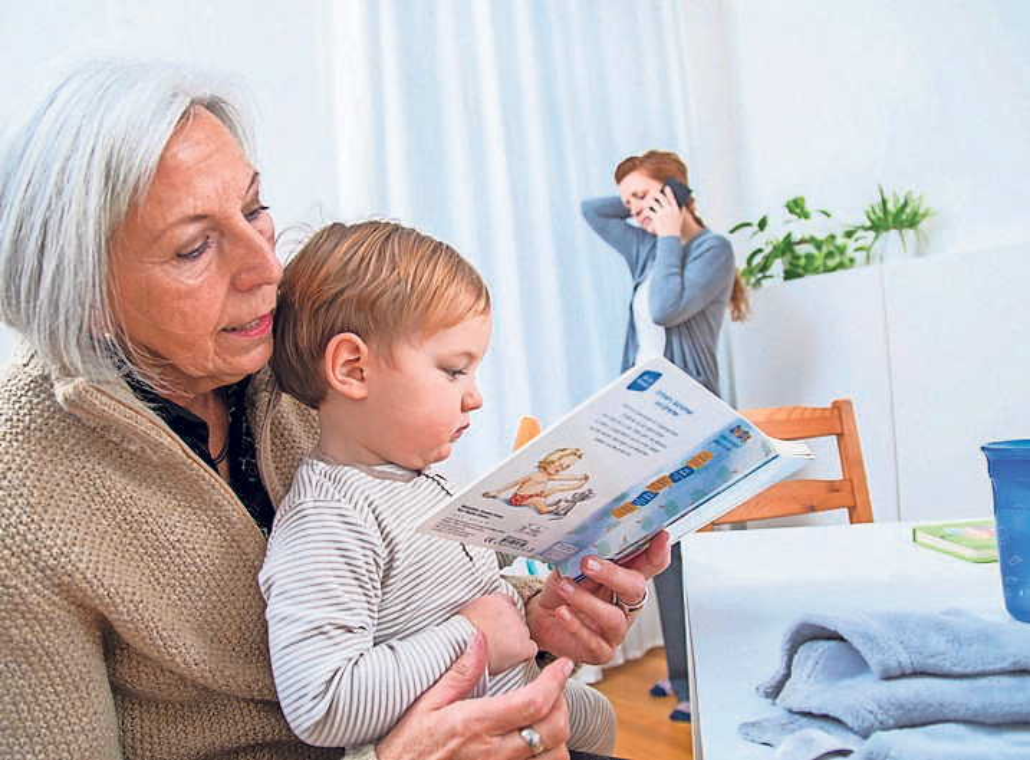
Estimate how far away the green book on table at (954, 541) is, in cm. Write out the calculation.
Opposite edges: (912, 540), (996, 540)
True size ≈ 10.7 cm
Apparent size = 996 − 912 = 84 px
Focal length ≈ 930 px
Depth = focal length × true size ÷ apparent size = 930 × 10.7 ÷ 84 = 118.5 cm
